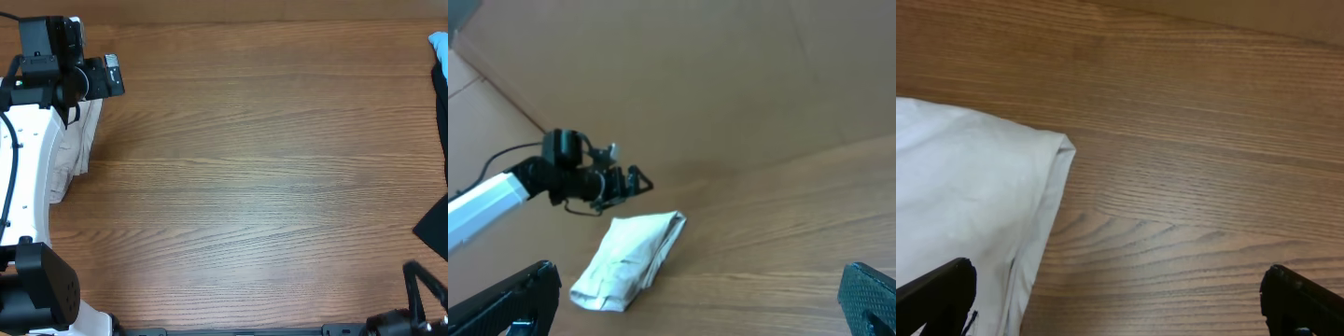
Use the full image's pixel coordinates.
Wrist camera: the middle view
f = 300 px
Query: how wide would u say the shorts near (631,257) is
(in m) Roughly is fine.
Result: 0.30
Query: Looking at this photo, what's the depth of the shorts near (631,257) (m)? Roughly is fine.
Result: 0.83
